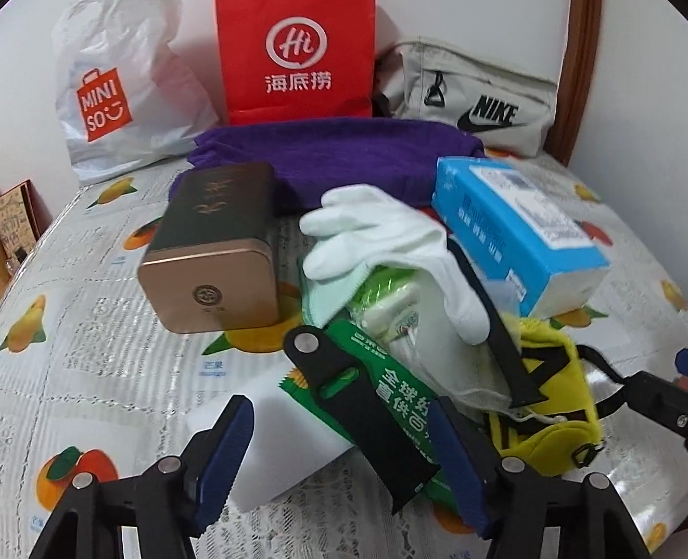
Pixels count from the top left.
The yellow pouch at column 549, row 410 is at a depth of 14.1 centimetres.
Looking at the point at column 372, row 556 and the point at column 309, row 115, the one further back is the point at column 309, row 115.
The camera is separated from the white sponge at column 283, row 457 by 11.7 centimetres.
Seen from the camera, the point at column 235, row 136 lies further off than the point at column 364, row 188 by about 17.3 centimetres.
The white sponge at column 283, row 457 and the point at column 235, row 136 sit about 41.0 centimetres from each other.
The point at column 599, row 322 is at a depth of 21.4 centimetres.
